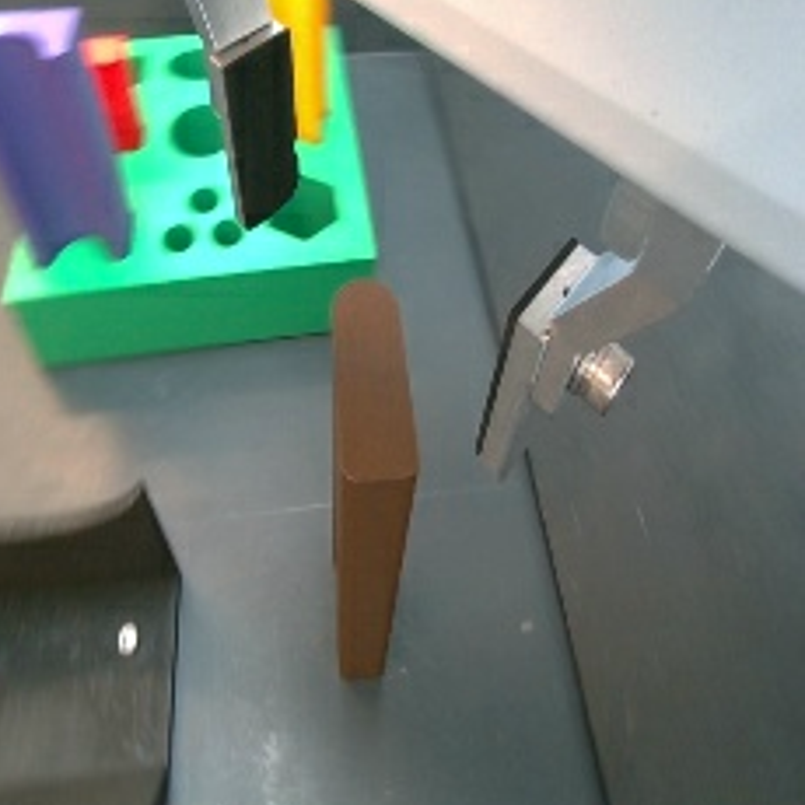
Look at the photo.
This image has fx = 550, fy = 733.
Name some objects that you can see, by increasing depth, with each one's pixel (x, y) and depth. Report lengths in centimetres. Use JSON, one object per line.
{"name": "brown block", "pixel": [376, 463], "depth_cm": 16.3}
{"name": "green block with holes", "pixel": [190, 274], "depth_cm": 34.1}
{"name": "red block", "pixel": [106, 57], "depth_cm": 35.7}

